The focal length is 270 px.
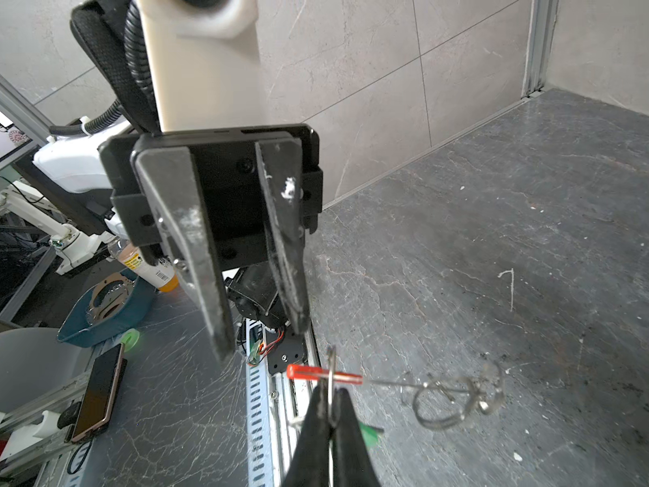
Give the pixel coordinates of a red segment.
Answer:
(310, 374)

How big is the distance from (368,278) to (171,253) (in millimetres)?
421

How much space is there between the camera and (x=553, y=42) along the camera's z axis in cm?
62.0

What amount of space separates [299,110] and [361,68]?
16.2 cm

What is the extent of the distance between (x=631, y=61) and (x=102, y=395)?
3.897 ft

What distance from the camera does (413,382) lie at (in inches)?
14.73

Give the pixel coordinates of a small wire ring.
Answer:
[331, 362]

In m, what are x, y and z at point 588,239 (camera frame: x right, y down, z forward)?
(0.393, -0.006, 0.393)

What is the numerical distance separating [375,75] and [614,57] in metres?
0.460

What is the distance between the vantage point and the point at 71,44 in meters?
0.479

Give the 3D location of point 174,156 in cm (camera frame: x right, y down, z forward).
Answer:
(-6.0, -3.3, 11.2)

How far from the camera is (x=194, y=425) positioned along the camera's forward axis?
0.467 m

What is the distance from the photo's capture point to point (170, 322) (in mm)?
655

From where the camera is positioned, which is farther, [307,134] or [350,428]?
[307,134]

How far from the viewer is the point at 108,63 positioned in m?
0.157

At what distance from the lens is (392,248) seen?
53.2 centimetres

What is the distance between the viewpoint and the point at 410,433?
34.0 cm

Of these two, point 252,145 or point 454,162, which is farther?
point 454,162

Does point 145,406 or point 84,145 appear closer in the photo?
point 84,145
